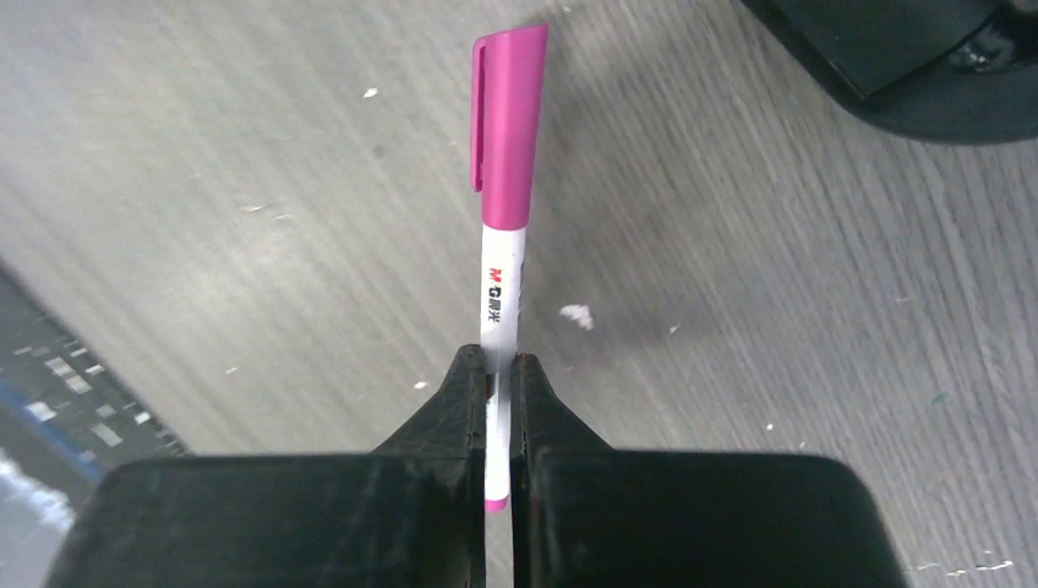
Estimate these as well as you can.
What's the camera's distance to the magenta pen cap? Answer in centimeters. 9.8
Give an estimate of the overall length of the magenta pen cap. Answer in centimeters. 3.9
